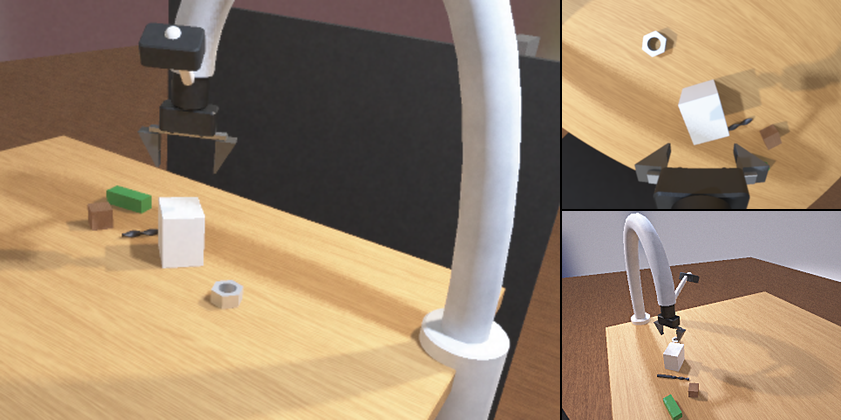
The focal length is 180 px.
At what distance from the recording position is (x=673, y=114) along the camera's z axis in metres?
0.294

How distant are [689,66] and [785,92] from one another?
0.550 ft

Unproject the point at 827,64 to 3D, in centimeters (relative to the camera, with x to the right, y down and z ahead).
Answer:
(23.1, -7.3, 26.2)

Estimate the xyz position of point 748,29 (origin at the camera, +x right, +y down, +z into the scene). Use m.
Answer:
(0.070, -0.112, 0.243)

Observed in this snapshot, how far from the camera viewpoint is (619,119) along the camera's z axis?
296mm

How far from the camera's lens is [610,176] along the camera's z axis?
591 millimetres

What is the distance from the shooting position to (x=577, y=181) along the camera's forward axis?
48.2 cm

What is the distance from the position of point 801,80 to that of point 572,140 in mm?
814

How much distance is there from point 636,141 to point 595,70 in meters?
0.150

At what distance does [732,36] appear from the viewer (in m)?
0.247

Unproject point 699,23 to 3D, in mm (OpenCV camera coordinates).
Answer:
(-3, -117, 239)

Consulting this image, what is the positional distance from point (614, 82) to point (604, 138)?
0.403 feet

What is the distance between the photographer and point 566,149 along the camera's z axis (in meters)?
0.549

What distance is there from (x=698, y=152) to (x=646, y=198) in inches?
17.58

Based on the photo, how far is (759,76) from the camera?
0.271m

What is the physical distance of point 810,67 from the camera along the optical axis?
26.5cm

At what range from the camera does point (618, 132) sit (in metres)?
0.307
